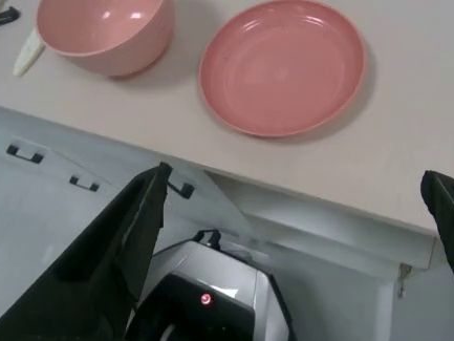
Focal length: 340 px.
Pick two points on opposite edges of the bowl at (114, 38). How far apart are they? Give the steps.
Actual size ≈ 13.3 cm
Edge pixels: (41, 38), (171, 38)
Size in the image = 171 − 41 = 130 px
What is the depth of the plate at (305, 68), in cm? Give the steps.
Actual size ≈ 17.8 cm
Edge pixels: (200, 68), (365, 68)
Size in the image = 365 − 200 = 165 px
Depth = focal length × actual size ÷ size in the image = 340 × 17.8 ÷ 165 = 36.7 cm
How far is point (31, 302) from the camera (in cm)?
6.7
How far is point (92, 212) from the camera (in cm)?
125.5
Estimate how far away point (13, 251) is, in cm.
126.9
